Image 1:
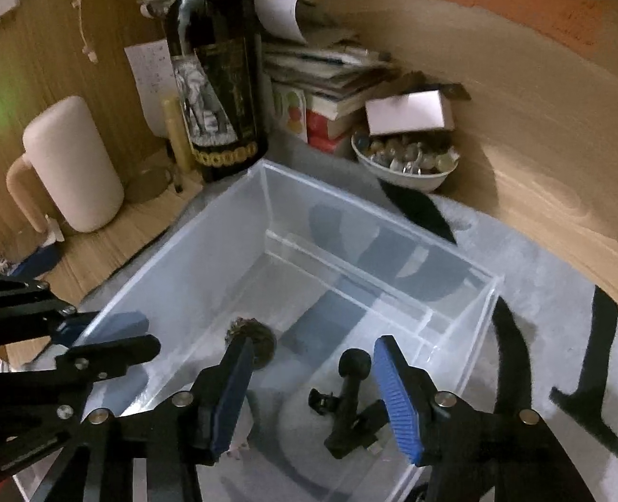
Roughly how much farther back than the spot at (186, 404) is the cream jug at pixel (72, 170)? around 151 mm
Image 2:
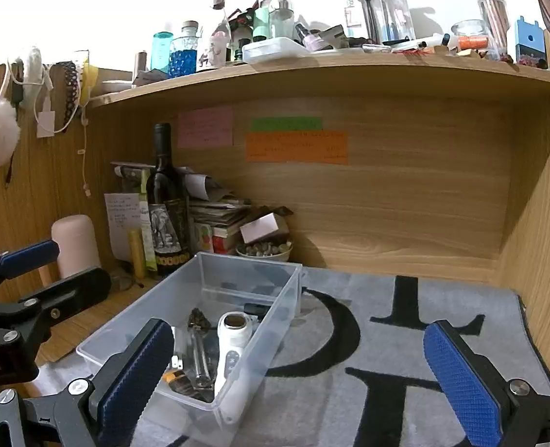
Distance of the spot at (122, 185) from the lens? around 609 mm
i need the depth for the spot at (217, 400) around 187 mm
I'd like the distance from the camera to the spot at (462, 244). around 492 mm
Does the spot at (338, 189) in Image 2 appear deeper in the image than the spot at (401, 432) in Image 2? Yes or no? yes
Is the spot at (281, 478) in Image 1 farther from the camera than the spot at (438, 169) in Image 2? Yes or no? no
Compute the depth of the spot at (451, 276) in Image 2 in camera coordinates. around 512 mm
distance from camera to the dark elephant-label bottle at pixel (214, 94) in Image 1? around 202 mm
